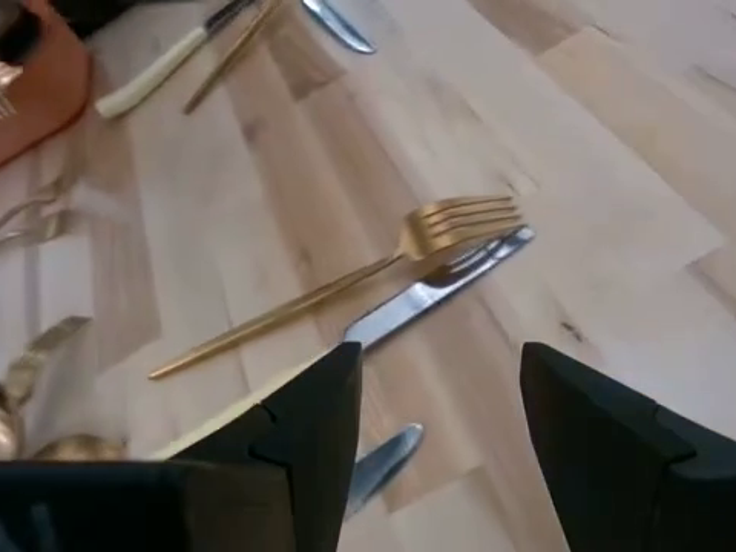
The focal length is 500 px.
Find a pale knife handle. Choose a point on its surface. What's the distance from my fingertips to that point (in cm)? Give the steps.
Where the fingertips would meet: pixel (449, 362), depth ≈ 10.9 cm
Pale knife handle: pixel (131, 94), depth ≈ 41.3 cm
Forward = object depth − fingertip depth = 41.3 − 10.9 = 30.4 cm
Right of the fingertips ≈ -23.7 cm
Down from the fingertips ≈ -17.2 cm
Straight-line distance = √(forward² + right² + down²) = √(30.4² + (-23.7)² + (-17.2)²) = 42.2 cm
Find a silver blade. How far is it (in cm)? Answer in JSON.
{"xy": [427, 293], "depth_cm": 23.6}
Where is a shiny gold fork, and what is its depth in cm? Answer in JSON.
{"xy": [446, 227], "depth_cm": 23.1}
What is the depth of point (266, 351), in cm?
25.5
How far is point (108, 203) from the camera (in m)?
0.365
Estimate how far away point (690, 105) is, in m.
0.235
